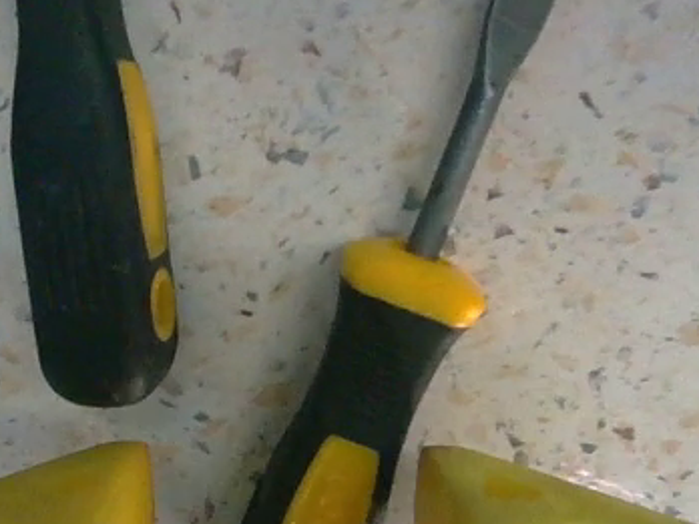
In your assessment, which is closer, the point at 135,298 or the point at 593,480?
the point at 135,298

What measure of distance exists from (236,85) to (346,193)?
0.062ft

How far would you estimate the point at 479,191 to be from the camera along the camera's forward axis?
0.318 feet

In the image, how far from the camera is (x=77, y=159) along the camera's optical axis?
0.259 feet

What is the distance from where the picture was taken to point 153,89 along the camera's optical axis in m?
0.094

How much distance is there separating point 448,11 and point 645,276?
4.0cm

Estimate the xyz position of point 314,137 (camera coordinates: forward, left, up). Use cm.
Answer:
(9.5, 0.4, 1.5)

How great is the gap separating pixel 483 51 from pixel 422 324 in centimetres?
3.2

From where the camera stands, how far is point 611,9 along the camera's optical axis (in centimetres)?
9.1

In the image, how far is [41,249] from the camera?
0.267ft

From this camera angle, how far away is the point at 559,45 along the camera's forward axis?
0.093 metres

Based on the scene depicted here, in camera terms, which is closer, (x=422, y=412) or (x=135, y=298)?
(x=135, y=298)

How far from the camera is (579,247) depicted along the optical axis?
3.89 inches

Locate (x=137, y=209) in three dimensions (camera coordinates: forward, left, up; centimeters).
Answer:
(8.2, 2.3, 0.6)

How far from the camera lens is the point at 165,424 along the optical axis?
105mm

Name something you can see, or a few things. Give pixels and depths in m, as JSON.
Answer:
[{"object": "black-yellow screwdriver", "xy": [91, 181], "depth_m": 0.079}, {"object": "black-yellow handled file", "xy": [362, 402], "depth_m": 0.092}]
